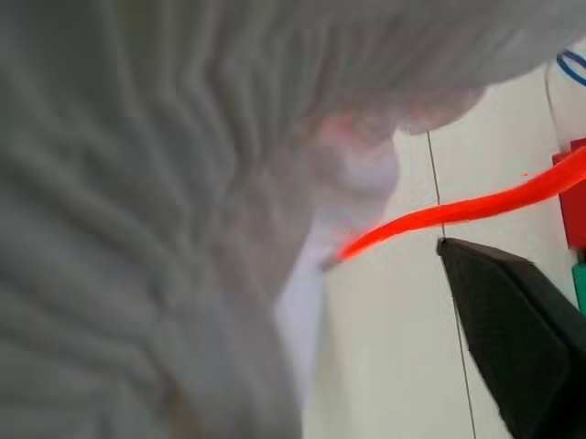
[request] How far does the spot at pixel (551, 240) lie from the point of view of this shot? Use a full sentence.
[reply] The spot at pixel (551, 240) appears at a camera distance of 40.9cm.
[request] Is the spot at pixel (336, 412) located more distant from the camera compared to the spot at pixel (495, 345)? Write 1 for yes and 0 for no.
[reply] 1
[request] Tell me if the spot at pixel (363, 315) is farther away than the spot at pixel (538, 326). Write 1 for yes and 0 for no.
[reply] 1
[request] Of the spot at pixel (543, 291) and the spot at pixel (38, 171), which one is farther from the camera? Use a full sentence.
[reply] Out of the spot at pixel (38, 171) and the spot at pixel (543, 291), the one further from the camera is the spot at pixel (38, 171).
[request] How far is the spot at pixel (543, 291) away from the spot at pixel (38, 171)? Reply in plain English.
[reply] Straight-line distance, the spot at pixel (543, 291) to the spot at pixel (38, 171): 13.4cm.
